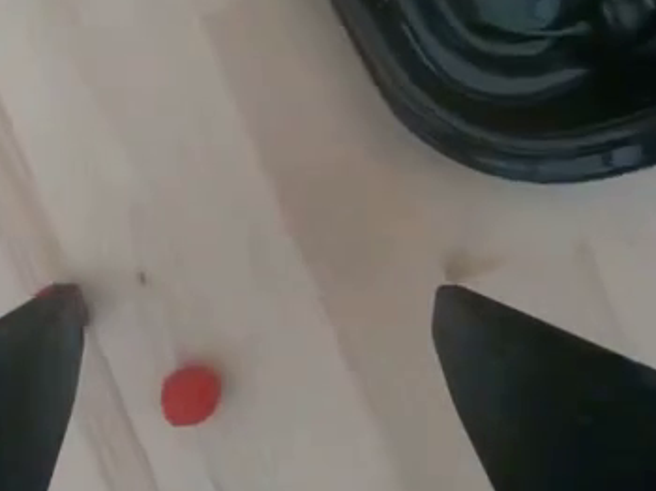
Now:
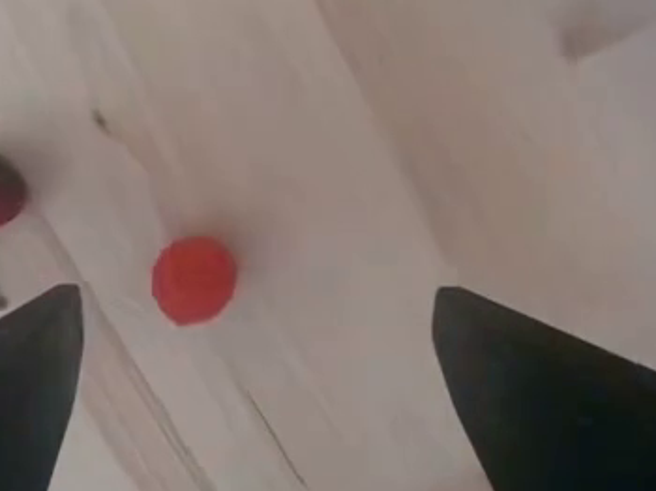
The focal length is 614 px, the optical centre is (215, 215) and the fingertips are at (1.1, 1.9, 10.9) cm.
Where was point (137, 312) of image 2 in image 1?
[148, 412]
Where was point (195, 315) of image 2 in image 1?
[188, 420]
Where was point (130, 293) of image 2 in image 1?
[145, 398]
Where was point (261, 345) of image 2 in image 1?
[231, 447]
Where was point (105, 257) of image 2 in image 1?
[133, 369]
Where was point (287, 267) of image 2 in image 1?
[256, 395]
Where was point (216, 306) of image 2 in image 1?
[203, 415]
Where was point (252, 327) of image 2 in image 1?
[227, 434]
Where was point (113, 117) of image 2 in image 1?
[151, 278]
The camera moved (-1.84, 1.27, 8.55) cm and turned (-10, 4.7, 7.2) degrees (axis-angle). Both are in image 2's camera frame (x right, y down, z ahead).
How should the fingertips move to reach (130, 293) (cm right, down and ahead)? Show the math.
Match in image 1: (145, 398)
Lens distortion: small, but the parallax is too slight for a reliable depth
Depth by eye ~ 18.1 cm
Right of the camera = (x - centre x) * depth / focal length = (130 - 215) * 18.1 / 614 = -2.5 cm
Down from the camera = (y - centre y) * depth / focal length = (293 - 215) * 18.1 / 614 = 2.3 cm
From the fingertips = (right, down, depth) - fingertips = (-2.5, 2.3, 18.1) - (1.1, 1.9, 10.9) = (-3.6, 0.4, 7.2) cm
Between the fingers? no
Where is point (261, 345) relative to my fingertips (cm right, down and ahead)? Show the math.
Match in image 1: (231, 447)
Lens distortion: small
Corrected for the turn = (231, 447) rotated by (10, -4.7, -7.2) degrees = (202, 331)
Disparity in x = 202 - 261 = -59 px
Pixels from centre = 202 - 215 = -13 px
Depth = (focal length * move right - pixels from centre * move ahead) / disparity = (614 * (-1.84) - (-13) * 8.55) / (-59) = (-1129.76 - (-111.15)) / (-59) = -1018.61 / (-59) = 17.3 cm
Right of the camera = (x - centre x) * depth / focal length = (261 - 215) * 17.3 / 614 = 1.3 cm
Down from the camera = (y - centre y) * depth / focal length = (345 - 215) * 17.3 / 614 = 3.7 cm
From the fingertips = (right, down, depth) - fingertips = (1.3, 3.7, 17.3) - (1.1, 1.9, 10.9) = (0.2, 1.8, 6.4) cm
Between the fingers? no
